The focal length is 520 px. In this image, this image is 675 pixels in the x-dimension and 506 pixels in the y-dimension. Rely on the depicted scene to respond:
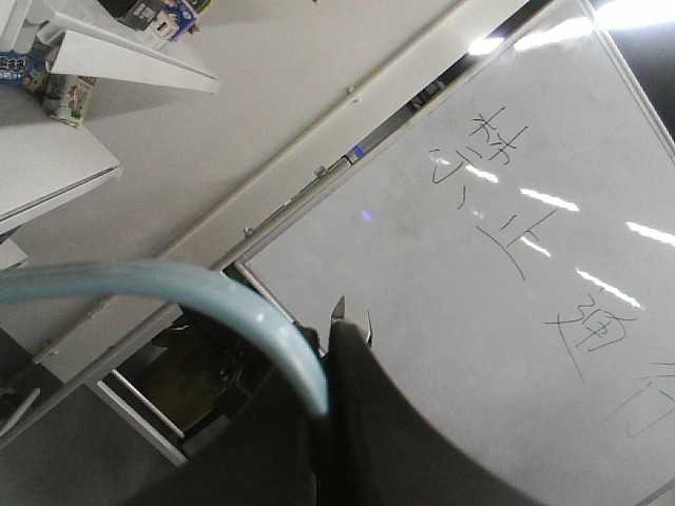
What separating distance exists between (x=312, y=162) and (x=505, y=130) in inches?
18.55

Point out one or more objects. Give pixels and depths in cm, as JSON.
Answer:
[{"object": "whiteboard", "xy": [463, 357], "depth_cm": 110.9}]

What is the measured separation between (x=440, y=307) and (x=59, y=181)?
2.467ft

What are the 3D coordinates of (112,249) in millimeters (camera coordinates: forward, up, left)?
(1307, -41, 547)

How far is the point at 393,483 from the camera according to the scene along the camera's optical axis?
0.203ft

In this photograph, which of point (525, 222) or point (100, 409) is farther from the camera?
point (100, 409)

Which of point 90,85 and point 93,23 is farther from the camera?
point 90,85

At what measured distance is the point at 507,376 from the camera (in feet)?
3.663

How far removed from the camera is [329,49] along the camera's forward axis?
1.231 m

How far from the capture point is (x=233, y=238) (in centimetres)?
132.0

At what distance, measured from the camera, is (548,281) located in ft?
3.537

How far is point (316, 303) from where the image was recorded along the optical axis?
108.2cm

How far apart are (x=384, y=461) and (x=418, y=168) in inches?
39.02

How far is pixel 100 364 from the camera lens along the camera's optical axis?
1072 mm

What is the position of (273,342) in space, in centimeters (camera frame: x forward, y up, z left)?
(8.2, -1.7, 0.9)

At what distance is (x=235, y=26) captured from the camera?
3.935 ft

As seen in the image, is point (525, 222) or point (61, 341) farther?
point (61, 341)

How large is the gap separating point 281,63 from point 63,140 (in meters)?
0.518
